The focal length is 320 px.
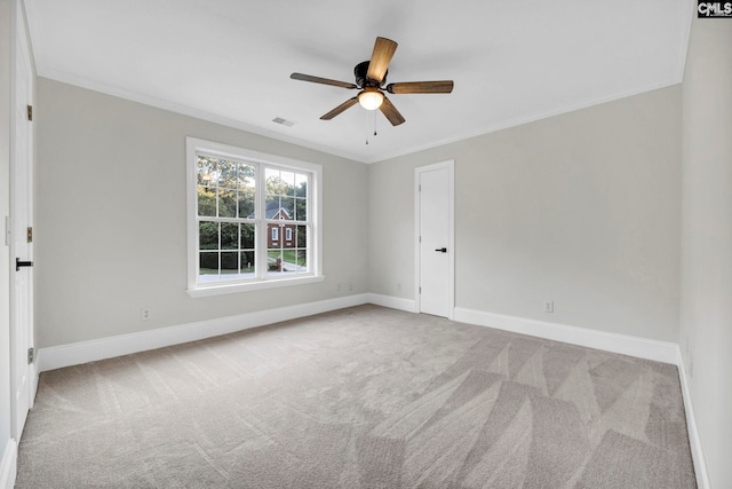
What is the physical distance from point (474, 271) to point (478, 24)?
2863 millimetres

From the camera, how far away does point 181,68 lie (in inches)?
106

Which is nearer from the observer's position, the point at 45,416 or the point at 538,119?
the point at 45,416

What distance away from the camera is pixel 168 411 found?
211cm

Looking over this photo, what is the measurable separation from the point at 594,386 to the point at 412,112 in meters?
3.07

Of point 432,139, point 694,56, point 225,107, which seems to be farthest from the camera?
point 432,139

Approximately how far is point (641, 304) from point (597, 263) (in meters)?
0.50

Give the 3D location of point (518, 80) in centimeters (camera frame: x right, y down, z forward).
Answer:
(138, -148, 286)

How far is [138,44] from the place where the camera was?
7.73 ft

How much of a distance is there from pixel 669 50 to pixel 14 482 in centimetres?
481

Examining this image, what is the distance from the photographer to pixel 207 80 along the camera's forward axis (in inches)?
114

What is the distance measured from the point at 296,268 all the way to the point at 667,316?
4.25 meters

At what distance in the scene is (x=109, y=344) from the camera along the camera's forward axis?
3008 millimetres

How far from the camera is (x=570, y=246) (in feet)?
11.3

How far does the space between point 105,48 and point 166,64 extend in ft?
1.28

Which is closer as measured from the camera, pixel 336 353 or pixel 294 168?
pixel 336 353

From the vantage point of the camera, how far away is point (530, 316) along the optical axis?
12.2 ft

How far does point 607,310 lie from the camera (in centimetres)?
320

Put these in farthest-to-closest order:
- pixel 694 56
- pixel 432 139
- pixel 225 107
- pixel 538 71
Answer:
pixel 432 139 → pixel 225 107 → pixel 538 71 → pixel 694 56

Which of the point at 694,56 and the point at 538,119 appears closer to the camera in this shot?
the point at 694,56

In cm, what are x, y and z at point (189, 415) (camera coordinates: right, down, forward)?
(-115, 111, 207)

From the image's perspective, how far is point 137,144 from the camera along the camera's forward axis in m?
3.18

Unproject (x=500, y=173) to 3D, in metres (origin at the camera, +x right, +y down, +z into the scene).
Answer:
(1.68, -0.89, 3.96)
